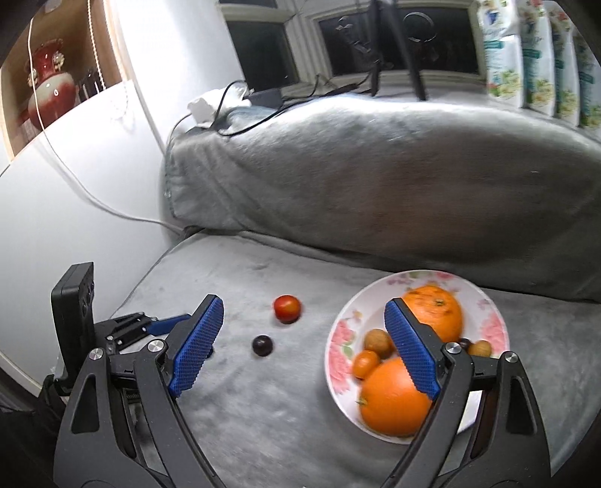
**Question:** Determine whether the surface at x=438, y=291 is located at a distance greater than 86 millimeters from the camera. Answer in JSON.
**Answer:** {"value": true}

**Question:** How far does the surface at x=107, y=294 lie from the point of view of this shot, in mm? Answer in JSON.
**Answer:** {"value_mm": 340}

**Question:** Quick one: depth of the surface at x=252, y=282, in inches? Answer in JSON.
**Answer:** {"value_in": 12.9}

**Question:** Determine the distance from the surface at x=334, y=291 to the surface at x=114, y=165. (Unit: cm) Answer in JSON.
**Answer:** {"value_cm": 46.1}

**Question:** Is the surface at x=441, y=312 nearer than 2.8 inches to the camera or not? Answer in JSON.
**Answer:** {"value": false}

